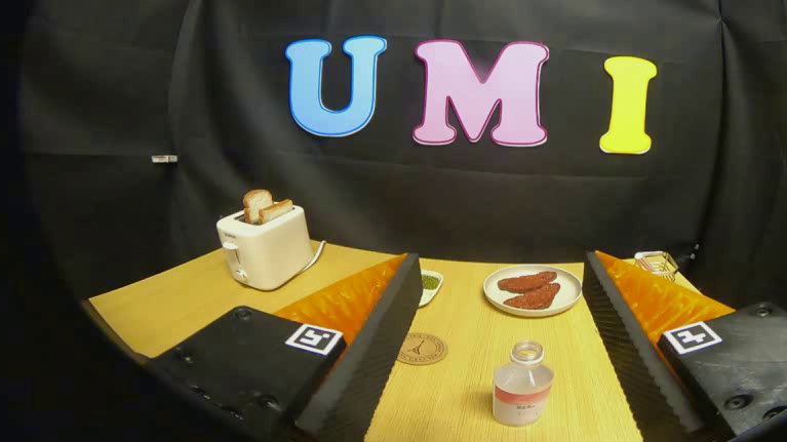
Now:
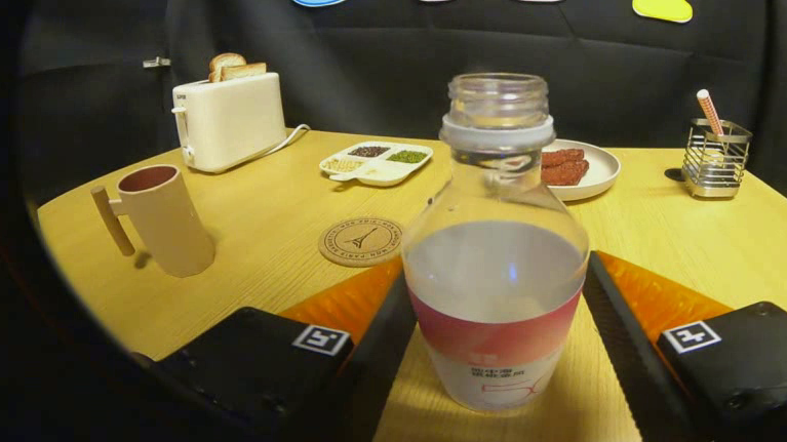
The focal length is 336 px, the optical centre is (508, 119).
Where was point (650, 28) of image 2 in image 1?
[613, 161]
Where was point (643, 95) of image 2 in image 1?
[606, 215]
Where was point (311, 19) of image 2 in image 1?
[318, 145]
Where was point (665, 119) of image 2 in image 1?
[623, 233]
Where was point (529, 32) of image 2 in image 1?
[512, 171]
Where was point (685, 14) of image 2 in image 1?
[645, 146]
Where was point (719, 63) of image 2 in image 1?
[673, 180]
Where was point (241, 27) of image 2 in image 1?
[249, 140]
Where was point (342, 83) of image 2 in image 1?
[351, 205]
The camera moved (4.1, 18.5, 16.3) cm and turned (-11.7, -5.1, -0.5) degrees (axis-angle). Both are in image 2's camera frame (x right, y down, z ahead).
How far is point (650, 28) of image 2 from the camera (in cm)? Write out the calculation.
Match in image 1: (613, 161)
Lens distortion: too large to triangulate
Depth ≈ 66.6 cm
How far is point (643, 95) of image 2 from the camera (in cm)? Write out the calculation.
Match in image 1: (606, 215)
Lens distortion: too large to triangulate
Depth ≈ 70.1 cm
